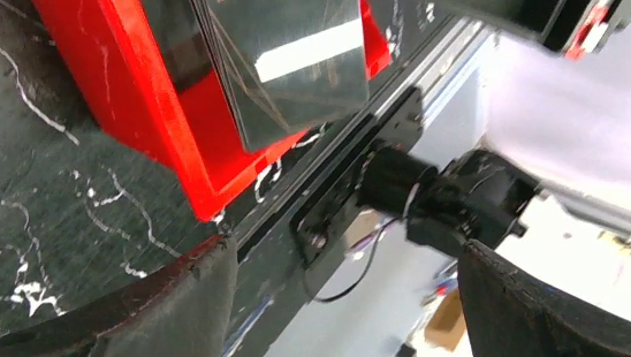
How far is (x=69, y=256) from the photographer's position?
256 millimetres

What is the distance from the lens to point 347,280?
0.539 m

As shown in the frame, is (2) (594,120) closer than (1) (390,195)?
No

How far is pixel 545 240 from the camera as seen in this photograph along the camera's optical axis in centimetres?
35.8

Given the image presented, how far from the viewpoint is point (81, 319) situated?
0.086 meters

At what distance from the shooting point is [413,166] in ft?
1.415

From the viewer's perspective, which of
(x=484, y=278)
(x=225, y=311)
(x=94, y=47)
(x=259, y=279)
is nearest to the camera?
(x=484, y=278)

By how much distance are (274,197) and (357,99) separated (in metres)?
0.189

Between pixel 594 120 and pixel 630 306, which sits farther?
pixel 594 120

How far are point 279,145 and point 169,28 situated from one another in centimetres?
7.3

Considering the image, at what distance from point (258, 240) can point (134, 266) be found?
0.357ft

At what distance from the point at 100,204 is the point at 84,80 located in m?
0.072

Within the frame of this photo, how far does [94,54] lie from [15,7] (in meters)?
0.041

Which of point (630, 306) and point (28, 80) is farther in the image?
point (630, 306)

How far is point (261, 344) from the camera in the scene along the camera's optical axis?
1.451 feet

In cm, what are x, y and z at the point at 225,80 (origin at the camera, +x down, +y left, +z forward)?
(-3.3, 3.0, 17.3)

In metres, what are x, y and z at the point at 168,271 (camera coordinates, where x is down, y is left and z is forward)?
(0.021, 0.032, 0.113)

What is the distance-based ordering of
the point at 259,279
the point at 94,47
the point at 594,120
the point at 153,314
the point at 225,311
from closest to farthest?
the point at 153,314 → the point at 225,311 → the point at 94,47 → the point at 259,279 → the point at 594,120

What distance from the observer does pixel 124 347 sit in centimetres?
8.0

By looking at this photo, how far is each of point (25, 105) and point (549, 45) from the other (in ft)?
0.689

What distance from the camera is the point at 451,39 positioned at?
0.527 metres

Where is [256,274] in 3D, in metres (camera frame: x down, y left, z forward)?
(0.076, 0.046, 0.398)

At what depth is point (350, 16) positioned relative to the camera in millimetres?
181
